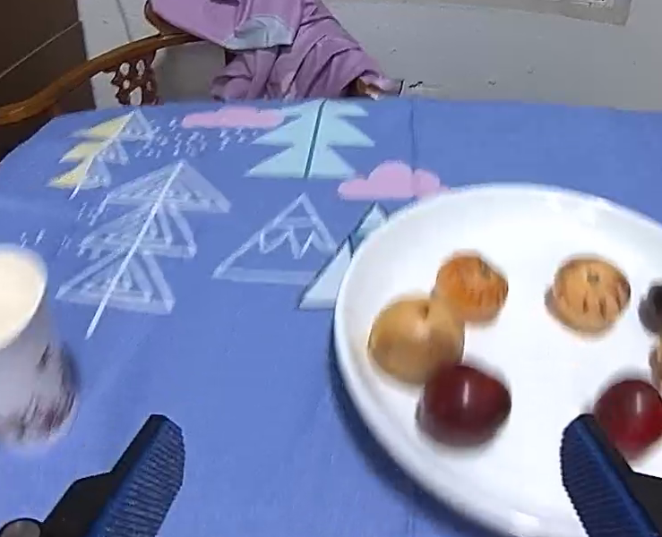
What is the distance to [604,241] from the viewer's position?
34.1 centimetres

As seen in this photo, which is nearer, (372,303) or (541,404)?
(541,404)

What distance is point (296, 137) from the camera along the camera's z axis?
47.4 cm

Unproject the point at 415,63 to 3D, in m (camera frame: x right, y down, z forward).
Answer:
(0.202, -0.508, 1.284)

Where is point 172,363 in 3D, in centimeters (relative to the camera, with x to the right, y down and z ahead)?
(-8.7, 5.1, 29.0)

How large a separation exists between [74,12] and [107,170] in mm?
984

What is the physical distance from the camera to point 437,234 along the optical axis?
0.34m

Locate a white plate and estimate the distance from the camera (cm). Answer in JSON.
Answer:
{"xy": [521, 225], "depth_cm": 34.9}

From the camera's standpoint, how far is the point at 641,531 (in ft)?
0.23

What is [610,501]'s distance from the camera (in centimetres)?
8.1

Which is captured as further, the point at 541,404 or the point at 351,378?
the point at 541,404

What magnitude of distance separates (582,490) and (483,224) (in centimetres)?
26.8

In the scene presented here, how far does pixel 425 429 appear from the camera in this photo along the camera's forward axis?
23.2 centimetres

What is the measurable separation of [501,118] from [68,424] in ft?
1.48

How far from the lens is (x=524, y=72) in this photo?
127.0 centimetres

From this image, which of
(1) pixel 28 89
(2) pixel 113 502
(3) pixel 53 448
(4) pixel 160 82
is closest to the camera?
(2) pixel 113 502

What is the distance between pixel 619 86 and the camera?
126.3 centimetres

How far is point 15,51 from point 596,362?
3.791 feet
